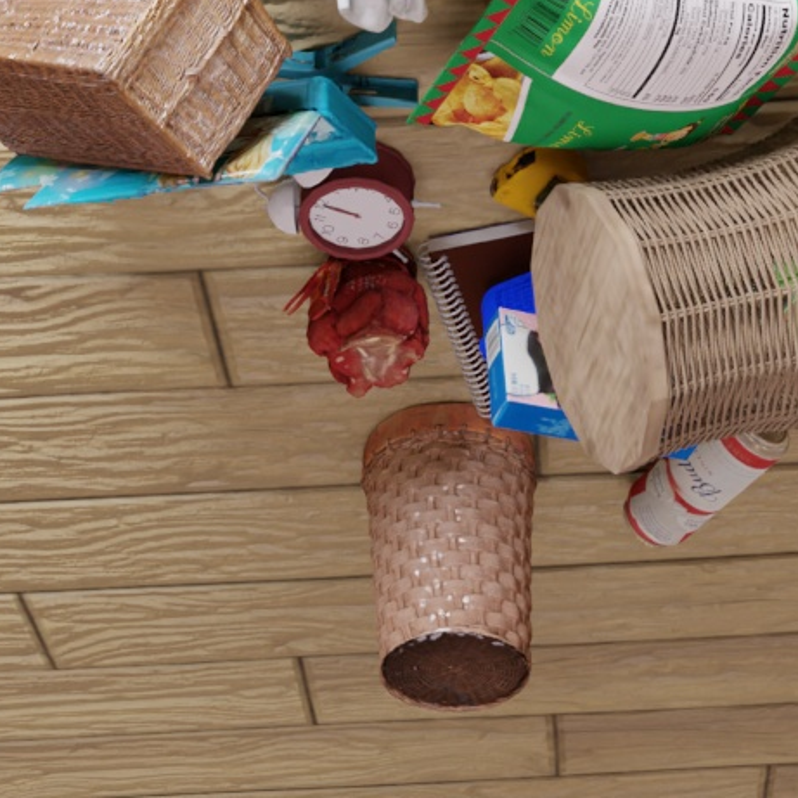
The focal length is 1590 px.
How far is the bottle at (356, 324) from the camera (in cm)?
117.8
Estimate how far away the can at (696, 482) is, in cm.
136.6
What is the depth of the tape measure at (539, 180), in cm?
115.1
